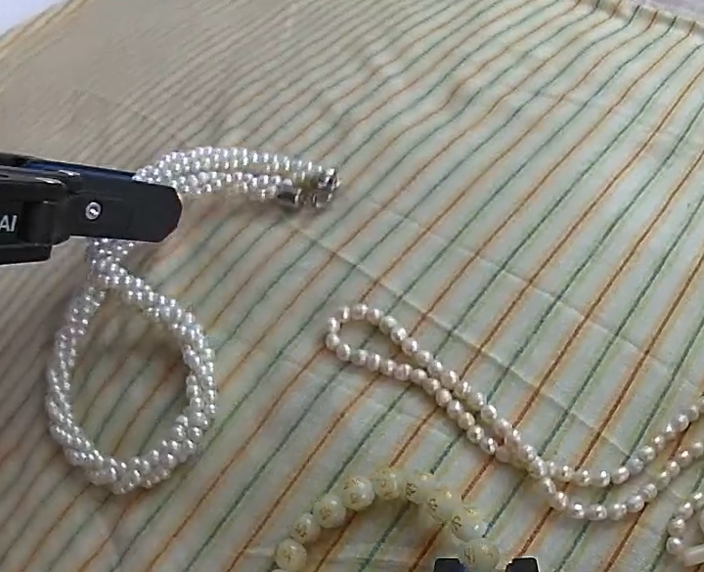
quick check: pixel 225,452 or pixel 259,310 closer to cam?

Pixel 225,452.

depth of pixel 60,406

Roughly 0.176 metres.

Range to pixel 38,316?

Roughly 0.205 metres.

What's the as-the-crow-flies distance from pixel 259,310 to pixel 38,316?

Roughly 0.094 metres.

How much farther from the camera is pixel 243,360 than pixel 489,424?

Roughly 0.031 metres.

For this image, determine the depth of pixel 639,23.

Roughly 0.249 metres.

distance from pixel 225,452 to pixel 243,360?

Roughly 0.028 metres.

